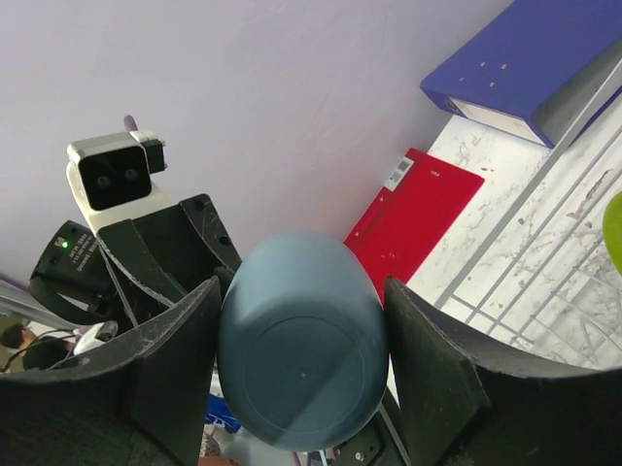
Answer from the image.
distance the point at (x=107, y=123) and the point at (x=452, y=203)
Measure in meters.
Just about 0.588 meters.

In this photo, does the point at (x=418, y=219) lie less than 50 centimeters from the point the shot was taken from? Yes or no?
No

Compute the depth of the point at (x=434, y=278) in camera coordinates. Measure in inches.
The point at (x=434, y=278) sits about 21.5 inches away.

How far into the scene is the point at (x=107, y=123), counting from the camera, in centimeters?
It's about 64.5 centimeters away.

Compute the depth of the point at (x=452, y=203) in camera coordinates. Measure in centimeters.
I'd estimate 58.8 centimeters.

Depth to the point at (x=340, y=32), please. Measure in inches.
I'd say 26.2 inches.

